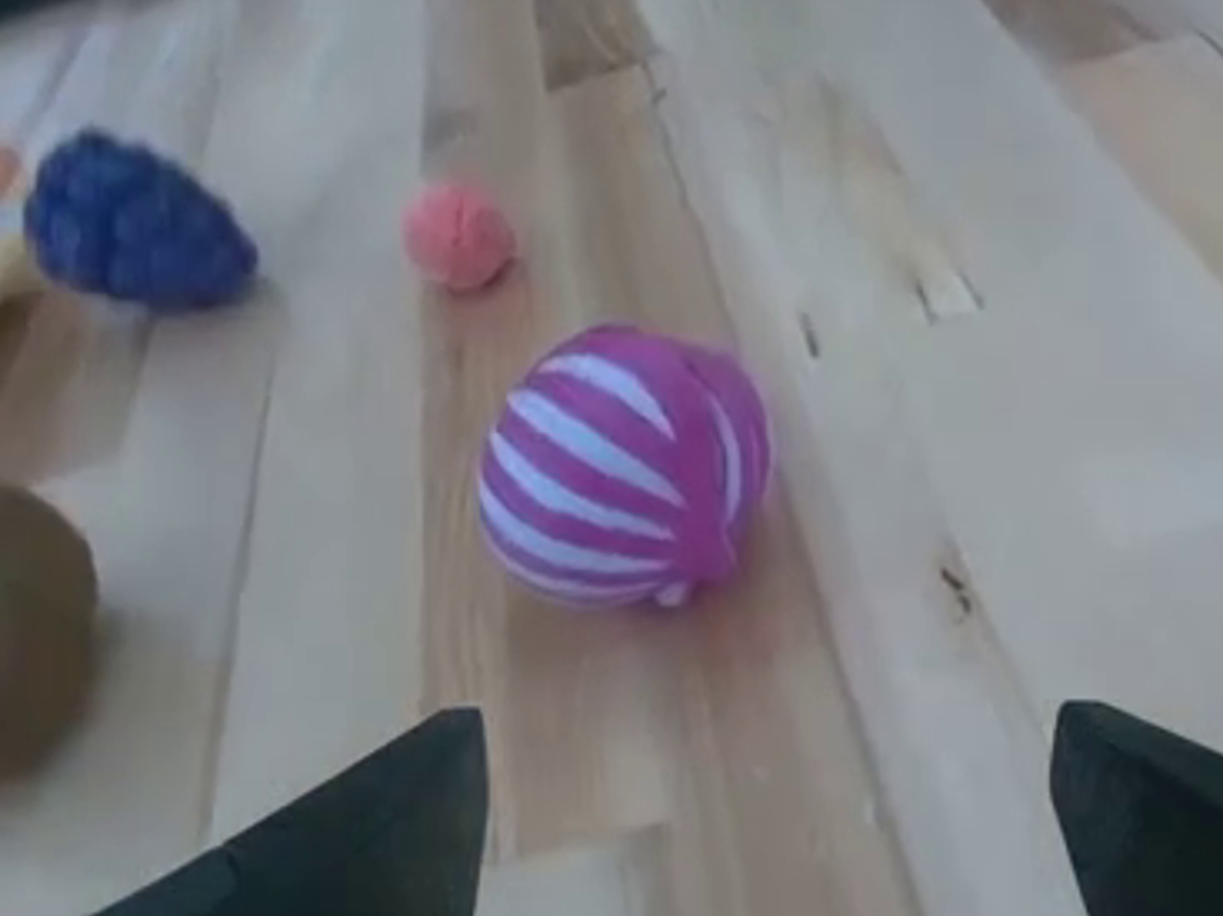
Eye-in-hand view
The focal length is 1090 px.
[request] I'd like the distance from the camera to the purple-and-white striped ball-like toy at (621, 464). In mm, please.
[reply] about 175 mm
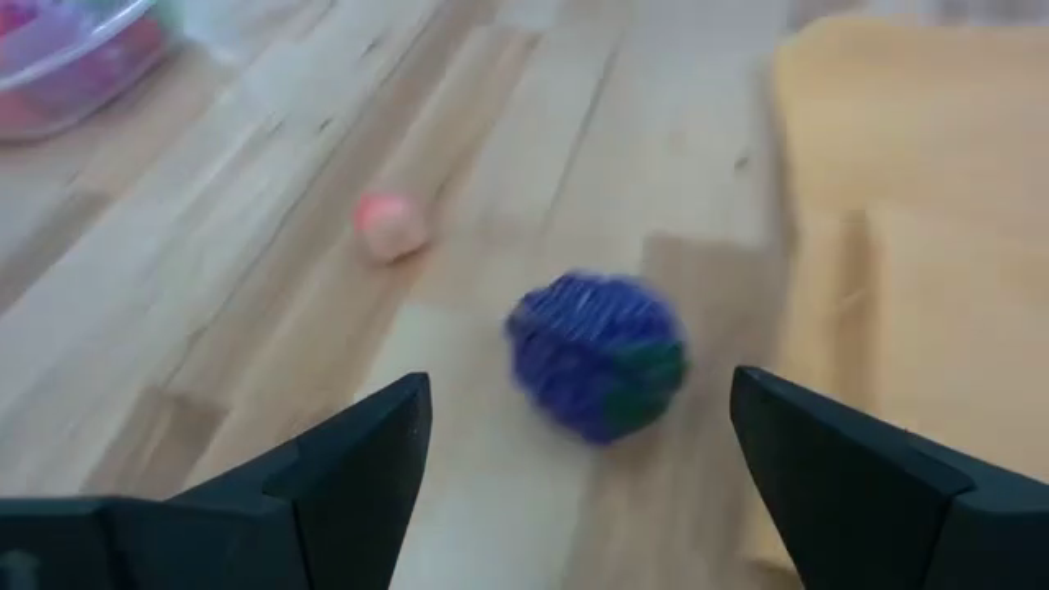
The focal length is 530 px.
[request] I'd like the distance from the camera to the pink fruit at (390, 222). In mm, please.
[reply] about 209 mm
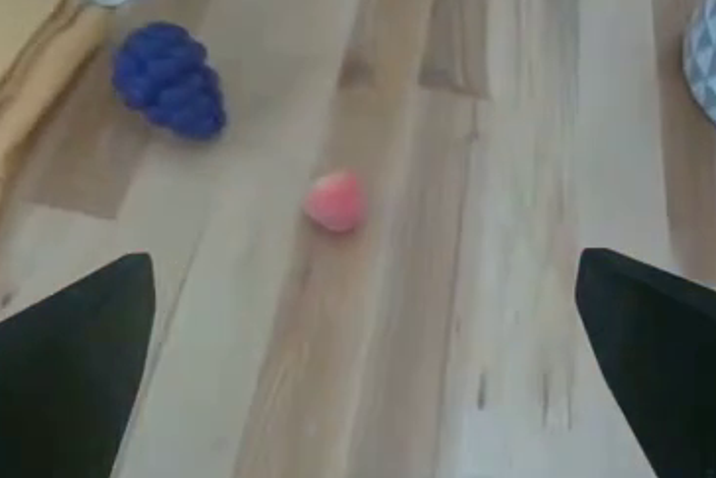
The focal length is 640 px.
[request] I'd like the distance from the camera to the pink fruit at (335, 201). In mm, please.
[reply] about 291 mm
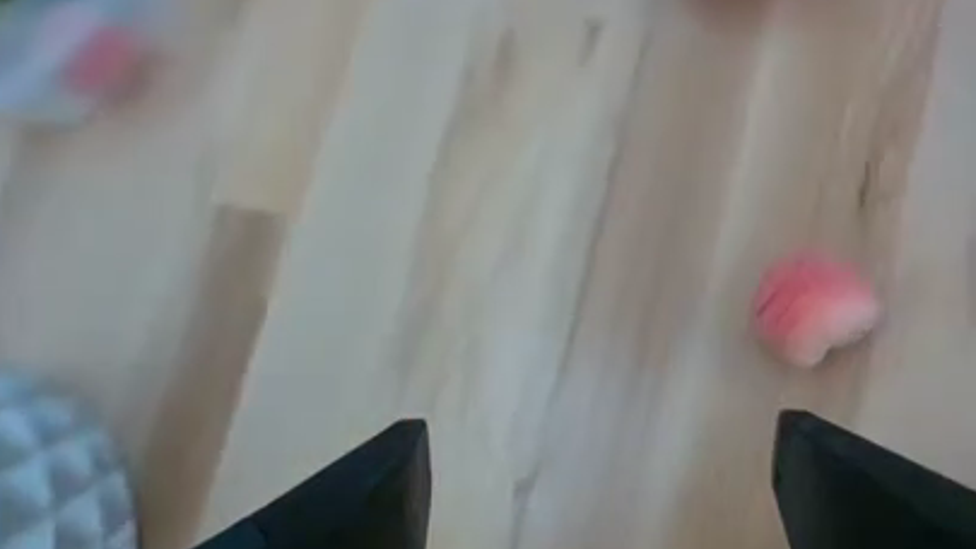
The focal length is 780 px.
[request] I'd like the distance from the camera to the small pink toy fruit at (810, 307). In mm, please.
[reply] about 175 mm
